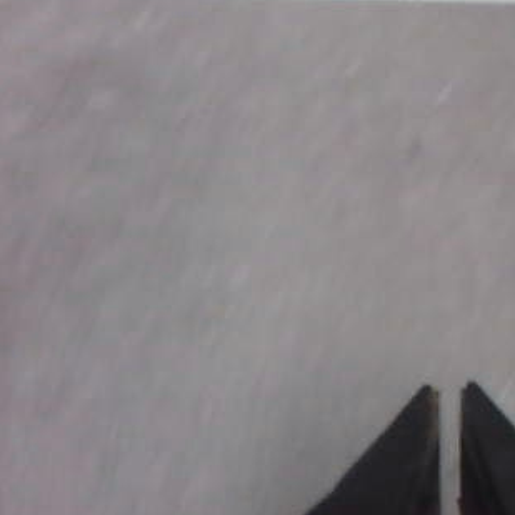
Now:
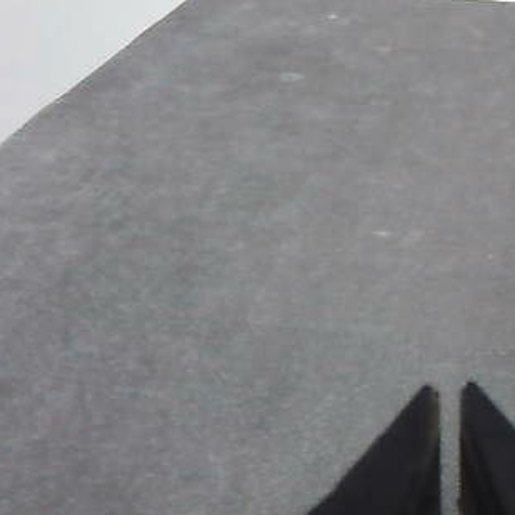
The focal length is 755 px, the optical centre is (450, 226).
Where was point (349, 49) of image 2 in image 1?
[163, 61]
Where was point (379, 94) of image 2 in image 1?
[198, 114]
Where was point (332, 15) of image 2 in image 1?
[140, 22]
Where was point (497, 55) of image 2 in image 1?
[318, 60]
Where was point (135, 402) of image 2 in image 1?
out of view
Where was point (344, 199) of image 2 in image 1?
[168, 242]
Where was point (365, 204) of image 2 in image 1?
[191, 245]
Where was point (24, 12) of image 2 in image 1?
out of view
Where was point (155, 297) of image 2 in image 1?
out of view
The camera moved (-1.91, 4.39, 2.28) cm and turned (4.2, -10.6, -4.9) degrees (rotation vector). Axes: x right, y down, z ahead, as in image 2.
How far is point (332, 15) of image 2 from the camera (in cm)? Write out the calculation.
Same point in image 1: (140, 22)
Lens distortion: small
Without the rotation = (140, 22) rotated by (-4.2, 10.6, 4.9) degrees = (312, 71)
Shift in y = 71 - 15 = 56 px
Pixels from centre = 71 - 226 = -155 px
Depth = (focal length * move down - pixels from centre * move ahead) / shift = (755 * 4.39 - (-155) * 2.28) / 56 = (3314.45 - (-353.4)) / 56 = 3667.85 / 56 = 65.5 cm
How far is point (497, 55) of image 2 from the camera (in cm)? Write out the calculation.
Same point in image 1: (318, 60)
Lens distortion: small
Without the rotation = (318, 60) rotated by (-4.2, 10.6, 4.9) degrees = (472, 115)
Shift in y = 115 - 55 = 60 px
Pixels from centre = 115 - 226 = -111 px
Depth = (focal length * move down - pixels from centre * move ahead) / shift = (755 * 4.39 - (-111) * 2.28) / 60 = (3314.45 - (-253.08)) / 60 = 3567.53 / 60 = 59.5 cm
